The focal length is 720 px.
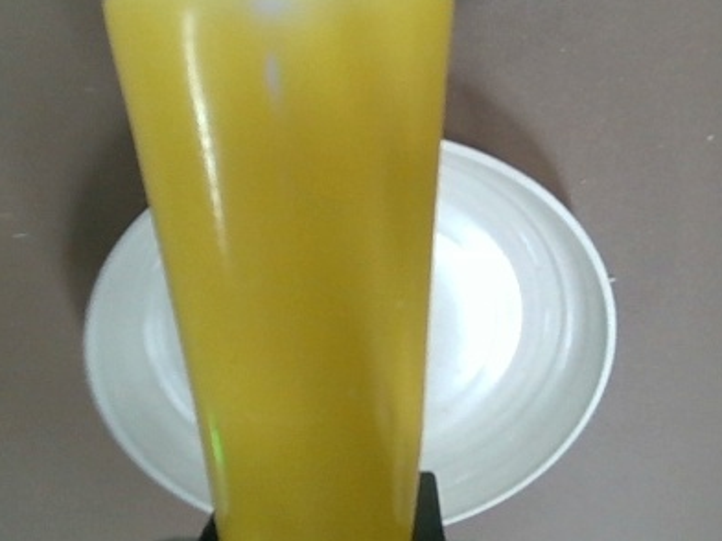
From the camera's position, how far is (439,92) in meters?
0.083

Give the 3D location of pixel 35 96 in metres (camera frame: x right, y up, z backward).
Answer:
(-0.102, 0.055, -0.225)

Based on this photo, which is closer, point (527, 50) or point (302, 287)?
point (302, 287)

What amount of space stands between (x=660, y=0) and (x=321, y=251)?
19.2cm

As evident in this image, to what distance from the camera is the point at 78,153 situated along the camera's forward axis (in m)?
0.237

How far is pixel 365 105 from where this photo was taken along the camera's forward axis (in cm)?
7.6

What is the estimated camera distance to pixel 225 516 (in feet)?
0.358

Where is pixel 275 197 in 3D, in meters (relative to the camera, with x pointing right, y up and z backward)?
(-0.009, 0.008, -0.078)

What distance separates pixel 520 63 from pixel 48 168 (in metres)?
0.160

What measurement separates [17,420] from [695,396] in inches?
11.99

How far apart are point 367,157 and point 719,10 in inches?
7.92

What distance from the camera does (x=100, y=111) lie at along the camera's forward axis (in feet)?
0.753

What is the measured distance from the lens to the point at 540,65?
232 mm

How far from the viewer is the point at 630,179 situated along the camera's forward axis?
10.26 inches

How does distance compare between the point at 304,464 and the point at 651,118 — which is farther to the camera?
the point at 651,118

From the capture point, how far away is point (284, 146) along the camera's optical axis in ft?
0.247

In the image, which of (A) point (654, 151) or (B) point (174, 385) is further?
(B) point (174, 385)
